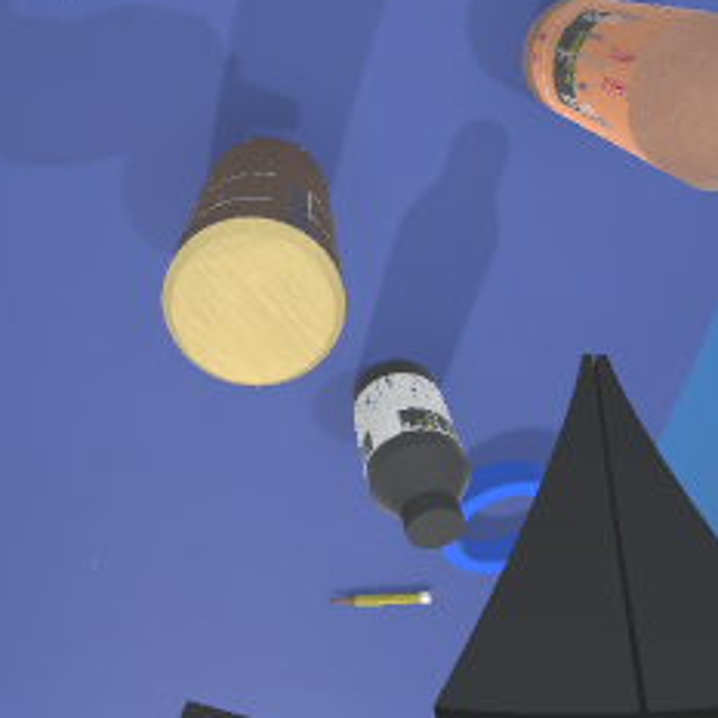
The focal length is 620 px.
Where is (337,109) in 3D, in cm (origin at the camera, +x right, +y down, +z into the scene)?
(-1.5, -12.2, 29.6)

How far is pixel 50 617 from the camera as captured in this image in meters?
0.49

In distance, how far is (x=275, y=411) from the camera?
0.39 m

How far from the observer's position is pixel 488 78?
0.29m

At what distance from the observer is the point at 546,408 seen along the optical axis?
418 millimetres

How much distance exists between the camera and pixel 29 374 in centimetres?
36.1

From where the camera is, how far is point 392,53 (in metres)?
0.28

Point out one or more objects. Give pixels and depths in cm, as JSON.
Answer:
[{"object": "bottle", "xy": [411, 451], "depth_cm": 31.4}, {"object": "pencil", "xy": [386, 599], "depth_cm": 50.1}, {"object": "can", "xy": [257, 269], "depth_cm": 20.8}]

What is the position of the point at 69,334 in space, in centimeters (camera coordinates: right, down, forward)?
(-17.4, -0.8, 35.0)

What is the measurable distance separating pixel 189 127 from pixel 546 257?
215mm

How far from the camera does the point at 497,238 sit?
0.34 meters

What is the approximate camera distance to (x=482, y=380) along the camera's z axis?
397 mm
